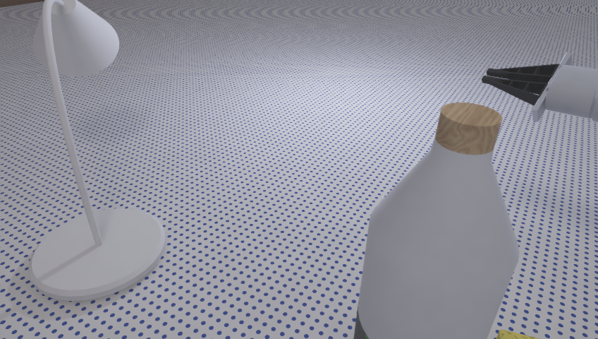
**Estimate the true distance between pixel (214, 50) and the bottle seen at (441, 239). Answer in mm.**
1331

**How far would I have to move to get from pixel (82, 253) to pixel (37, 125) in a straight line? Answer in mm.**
508

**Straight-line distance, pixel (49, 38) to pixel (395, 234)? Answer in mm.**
456

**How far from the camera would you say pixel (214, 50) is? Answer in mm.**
1412

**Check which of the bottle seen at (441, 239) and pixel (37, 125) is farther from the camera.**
pixel (37, 125)

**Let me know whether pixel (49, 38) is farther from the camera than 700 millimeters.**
no

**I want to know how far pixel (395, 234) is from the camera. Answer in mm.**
229

